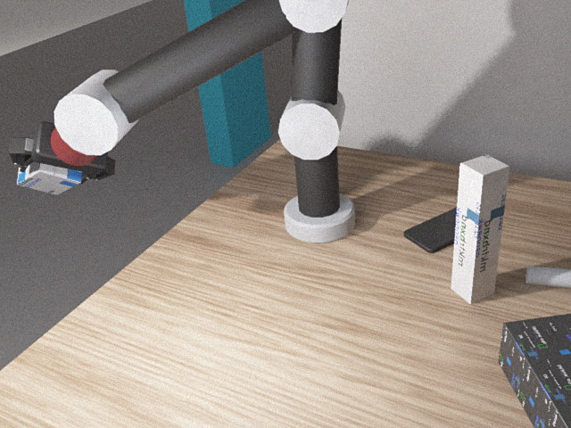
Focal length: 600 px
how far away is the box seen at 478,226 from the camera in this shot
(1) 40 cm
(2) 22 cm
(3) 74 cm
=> (3)
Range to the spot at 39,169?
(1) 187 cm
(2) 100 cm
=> (2)
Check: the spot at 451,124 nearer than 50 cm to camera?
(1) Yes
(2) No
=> (2)
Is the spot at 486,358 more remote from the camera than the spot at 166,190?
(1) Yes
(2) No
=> (2)
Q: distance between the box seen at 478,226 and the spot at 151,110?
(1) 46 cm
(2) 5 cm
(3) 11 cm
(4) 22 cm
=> (1)
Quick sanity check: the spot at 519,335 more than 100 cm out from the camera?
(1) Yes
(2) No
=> (2)
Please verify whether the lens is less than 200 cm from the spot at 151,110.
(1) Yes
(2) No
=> (1)
